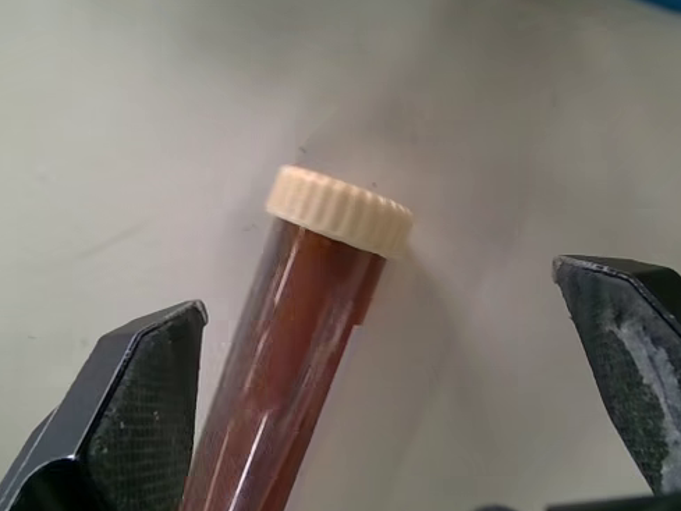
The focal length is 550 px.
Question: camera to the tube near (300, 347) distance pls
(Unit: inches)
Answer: 4.8 in

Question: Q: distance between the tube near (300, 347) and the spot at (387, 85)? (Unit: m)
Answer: 0.071 m

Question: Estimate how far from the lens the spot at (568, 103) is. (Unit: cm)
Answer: 13.6 cm

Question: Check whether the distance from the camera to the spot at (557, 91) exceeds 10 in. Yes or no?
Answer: no

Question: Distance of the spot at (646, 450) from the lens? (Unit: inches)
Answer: 2.9 in

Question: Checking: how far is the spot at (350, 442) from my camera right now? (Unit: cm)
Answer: 13.8 cm

